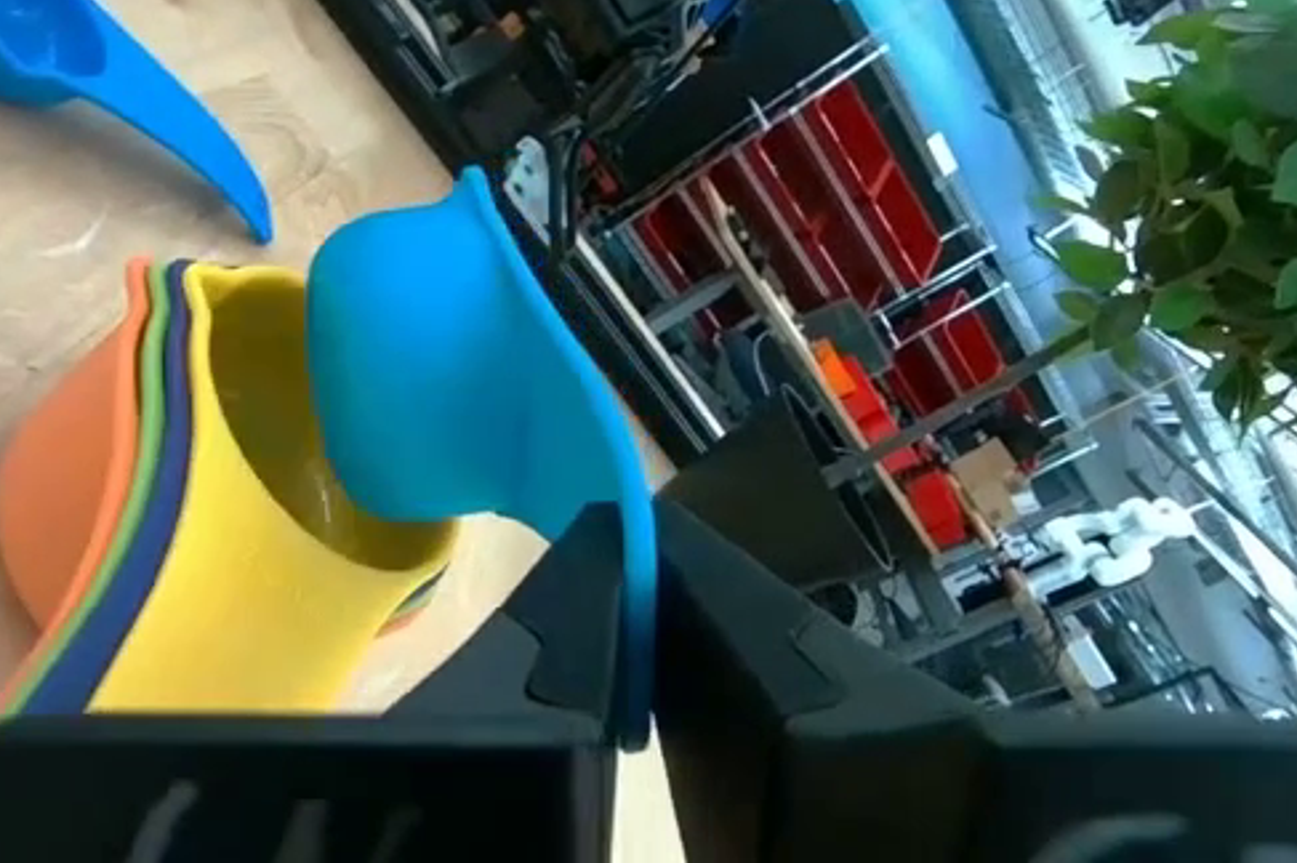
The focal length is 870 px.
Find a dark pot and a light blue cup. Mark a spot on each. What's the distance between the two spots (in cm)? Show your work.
Dark pot: at (755, 488), depth ≈ 45.1 cm
Light blue cup: at (464, 398), depth ≈ 12.7 cm
Difference in the image plane ≈ 13.2 cm
Depth difference = 45.1 - 12.7 = 32.4 cm
Distance = sqrt(difference in the image plane^2 + depth difference^2) = sqrt(13.2^2 + 32.4^2) = 35.0 cm
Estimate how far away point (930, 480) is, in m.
3.247
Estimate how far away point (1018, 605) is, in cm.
308.5
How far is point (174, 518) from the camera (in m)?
0.124
